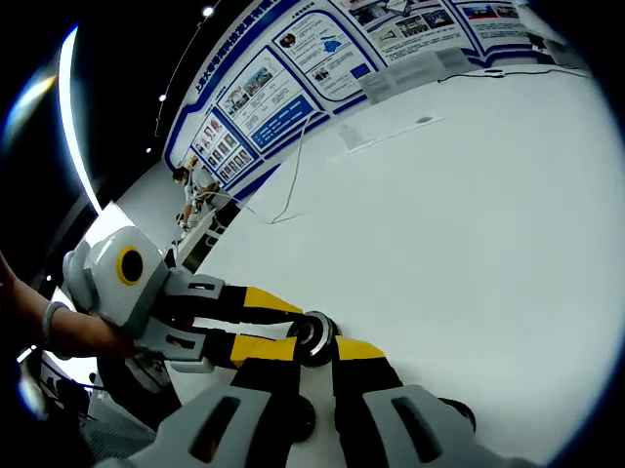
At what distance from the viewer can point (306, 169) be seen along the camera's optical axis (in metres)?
0.581

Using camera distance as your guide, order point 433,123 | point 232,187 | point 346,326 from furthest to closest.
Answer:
point 232,187 > point 433,123 > point 346,326

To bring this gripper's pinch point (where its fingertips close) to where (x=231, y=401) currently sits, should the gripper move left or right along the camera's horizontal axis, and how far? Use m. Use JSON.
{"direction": "left", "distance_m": 0.031}

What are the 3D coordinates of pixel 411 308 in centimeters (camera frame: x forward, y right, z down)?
(12.7, 6.6, 4.7)

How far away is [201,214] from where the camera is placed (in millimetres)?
2093

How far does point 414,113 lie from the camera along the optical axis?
1.313ft

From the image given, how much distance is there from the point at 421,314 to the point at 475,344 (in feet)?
0.146

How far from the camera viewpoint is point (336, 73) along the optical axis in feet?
5.096

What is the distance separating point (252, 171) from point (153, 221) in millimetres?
2618

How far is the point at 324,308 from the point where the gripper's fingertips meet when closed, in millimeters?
52

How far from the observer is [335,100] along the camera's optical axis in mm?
1820

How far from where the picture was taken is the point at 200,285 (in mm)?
154

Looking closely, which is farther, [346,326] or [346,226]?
[346,226]

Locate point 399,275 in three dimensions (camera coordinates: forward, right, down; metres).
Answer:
(0.152, 0.066, 0.027)

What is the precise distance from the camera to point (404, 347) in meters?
0.110

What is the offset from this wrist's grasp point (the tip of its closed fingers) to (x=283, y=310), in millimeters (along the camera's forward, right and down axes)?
(21, -28, -10)

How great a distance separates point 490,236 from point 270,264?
27.6cm

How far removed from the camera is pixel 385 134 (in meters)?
0.404

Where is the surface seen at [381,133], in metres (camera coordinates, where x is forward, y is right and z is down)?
(0.428, 0.155, -0.257)

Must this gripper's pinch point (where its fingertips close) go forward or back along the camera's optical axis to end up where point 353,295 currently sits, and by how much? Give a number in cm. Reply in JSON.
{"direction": "forward", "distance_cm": 4.3}

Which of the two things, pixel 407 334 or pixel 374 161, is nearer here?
pixel 407 334

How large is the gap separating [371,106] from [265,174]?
2.442 metres

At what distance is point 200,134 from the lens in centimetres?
268.1

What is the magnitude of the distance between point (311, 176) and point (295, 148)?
224.7 centimetres

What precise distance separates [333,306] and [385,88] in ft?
3.280

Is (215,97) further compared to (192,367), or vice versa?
(215,97)

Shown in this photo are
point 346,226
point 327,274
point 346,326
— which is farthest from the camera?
point 346,226
